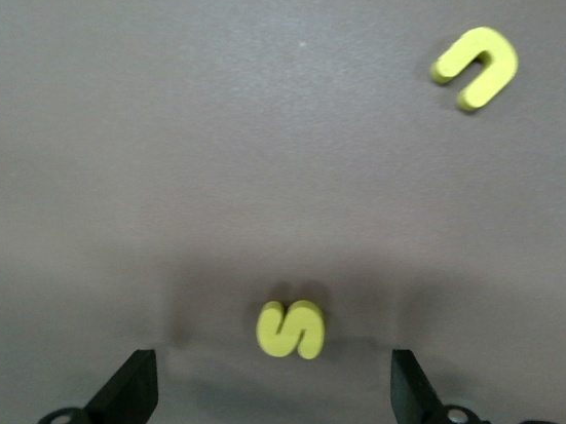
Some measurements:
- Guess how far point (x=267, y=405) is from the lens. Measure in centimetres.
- Close to 15.7 cm.
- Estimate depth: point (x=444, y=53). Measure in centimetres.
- Roughly 13.6 cm from the viewpoint.
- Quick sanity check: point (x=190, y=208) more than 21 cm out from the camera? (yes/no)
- No.
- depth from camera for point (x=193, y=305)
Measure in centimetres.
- That's 15.6 cm.
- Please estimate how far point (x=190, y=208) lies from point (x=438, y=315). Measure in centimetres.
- Just about 10.3 cm.
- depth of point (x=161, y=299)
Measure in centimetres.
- Around 15.7 cm.
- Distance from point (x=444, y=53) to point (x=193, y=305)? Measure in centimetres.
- Approximately 13.1 cm.
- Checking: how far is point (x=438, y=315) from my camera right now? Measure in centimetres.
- 15.0 cm from the camera.
